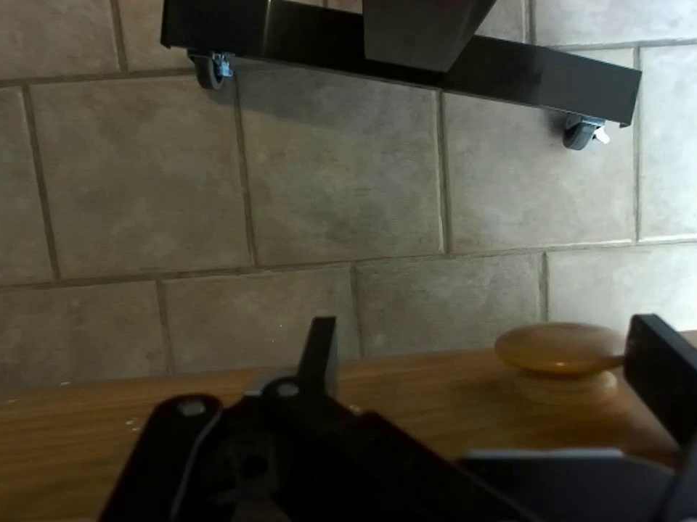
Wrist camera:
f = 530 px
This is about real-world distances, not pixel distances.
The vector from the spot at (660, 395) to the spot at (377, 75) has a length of 61.0cm.
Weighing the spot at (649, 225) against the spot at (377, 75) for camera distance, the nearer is the spot at (377, 75).
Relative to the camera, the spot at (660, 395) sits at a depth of 13.5cm.
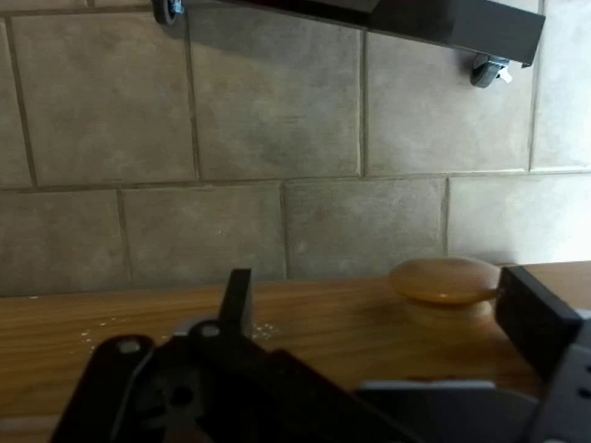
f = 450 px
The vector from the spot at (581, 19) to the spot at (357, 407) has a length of 90.9cm.
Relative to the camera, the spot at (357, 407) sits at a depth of 7.8cm.
